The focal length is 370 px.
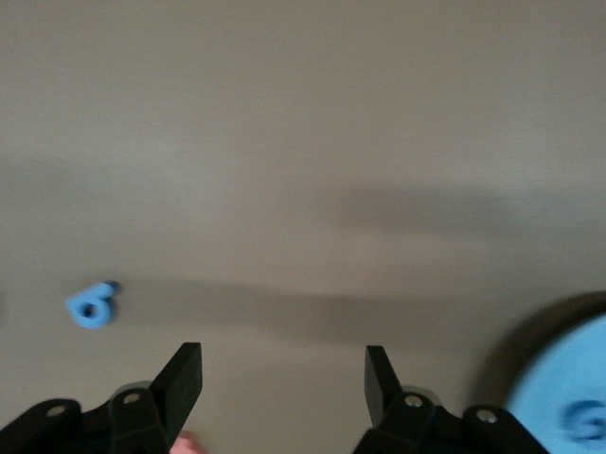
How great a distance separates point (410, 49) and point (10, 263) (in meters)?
0.307

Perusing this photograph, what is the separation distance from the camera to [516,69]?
233mm

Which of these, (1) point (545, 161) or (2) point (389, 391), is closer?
(2) point (389, 391)

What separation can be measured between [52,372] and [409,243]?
27.0 centimetres

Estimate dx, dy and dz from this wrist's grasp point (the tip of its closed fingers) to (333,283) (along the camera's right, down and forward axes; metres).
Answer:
(0.029, -0.027, 0.087)

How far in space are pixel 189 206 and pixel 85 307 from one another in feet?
0.337

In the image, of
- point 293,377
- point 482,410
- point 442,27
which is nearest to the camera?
point 482,410

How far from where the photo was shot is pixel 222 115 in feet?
0.788

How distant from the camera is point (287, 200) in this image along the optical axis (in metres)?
0.245

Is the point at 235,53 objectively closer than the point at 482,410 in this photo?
No

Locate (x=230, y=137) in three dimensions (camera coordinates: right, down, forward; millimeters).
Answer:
(-50, -62, 242)

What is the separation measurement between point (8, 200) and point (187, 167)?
0.127m

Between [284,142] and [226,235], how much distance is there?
0.074m

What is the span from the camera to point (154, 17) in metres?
0.234

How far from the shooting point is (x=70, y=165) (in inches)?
9.69

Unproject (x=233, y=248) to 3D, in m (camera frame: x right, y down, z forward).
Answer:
(-0.049, 0.012, 0.250)

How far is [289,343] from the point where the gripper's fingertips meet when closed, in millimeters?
94

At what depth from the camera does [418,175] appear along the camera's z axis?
242 millimetres

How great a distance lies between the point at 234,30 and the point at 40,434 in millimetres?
231

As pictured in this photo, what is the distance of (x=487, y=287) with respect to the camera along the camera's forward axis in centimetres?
24.9

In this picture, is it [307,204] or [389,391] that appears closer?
[389,391]

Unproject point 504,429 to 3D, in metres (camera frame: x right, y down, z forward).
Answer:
(0.053, 0.053, 0.097)

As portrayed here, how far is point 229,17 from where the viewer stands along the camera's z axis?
23.3 centimetres

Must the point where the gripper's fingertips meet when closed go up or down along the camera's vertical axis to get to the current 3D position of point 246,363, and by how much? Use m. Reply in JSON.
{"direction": "down", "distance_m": 0.032}

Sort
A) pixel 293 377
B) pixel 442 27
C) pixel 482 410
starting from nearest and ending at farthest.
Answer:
pixel 482 410 < pixel 442 27 < pixel 293 377

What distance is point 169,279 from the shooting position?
253mm

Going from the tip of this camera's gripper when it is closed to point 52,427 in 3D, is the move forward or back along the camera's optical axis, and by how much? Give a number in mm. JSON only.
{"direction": "back", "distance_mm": 69}
